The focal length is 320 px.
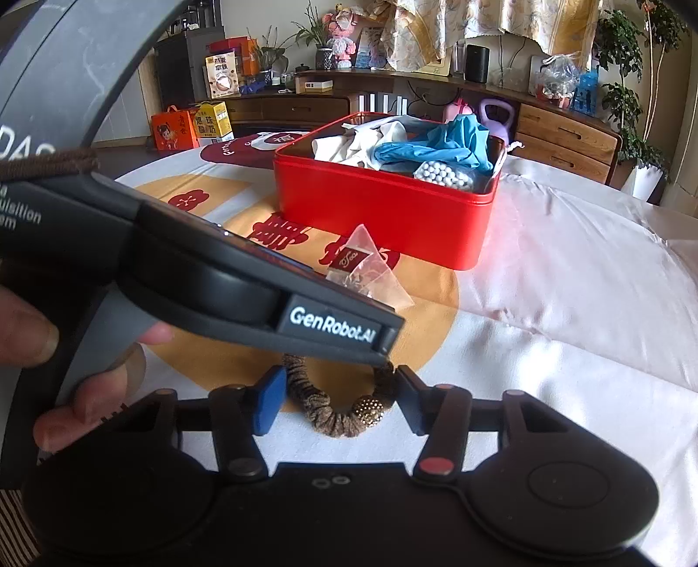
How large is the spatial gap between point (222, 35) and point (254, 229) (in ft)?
7.967

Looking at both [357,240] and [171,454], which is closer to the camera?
[171,454]

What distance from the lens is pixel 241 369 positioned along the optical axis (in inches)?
6.76

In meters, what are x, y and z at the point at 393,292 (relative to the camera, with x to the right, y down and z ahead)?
(0.029, -0.003, 0.181)

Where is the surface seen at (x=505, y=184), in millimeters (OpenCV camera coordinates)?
(196, -136, 339)

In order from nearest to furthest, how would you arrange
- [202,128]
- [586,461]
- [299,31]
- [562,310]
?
1. [586,461]
2. [562,310]
3. [299,31]
4. [202,128]

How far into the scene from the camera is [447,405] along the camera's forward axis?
0.278 ft

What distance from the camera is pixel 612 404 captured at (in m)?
0.135

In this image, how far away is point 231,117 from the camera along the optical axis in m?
1.798

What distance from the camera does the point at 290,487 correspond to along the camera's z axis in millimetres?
51

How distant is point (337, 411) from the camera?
0.478ft

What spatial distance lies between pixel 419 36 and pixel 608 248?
63.42 inches

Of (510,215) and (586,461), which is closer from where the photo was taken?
(586,461)

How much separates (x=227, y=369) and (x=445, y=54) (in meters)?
1.769

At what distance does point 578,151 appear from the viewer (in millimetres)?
1059

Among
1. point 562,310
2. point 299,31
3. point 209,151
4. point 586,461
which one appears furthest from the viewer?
point 299,31

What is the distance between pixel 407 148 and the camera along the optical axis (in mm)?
217

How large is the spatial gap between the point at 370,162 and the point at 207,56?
232.0 cm

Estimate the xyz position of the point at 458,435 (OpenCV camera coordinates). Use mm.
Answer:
(27, 32, 68)

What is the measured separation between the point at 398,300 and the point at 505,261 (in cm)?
11.4

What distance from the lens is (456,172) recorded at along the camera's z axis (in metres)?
0.221

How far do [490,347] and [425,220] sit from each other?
0.318ft

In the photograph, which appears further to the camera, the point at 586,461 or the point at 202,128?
the point at 202,128
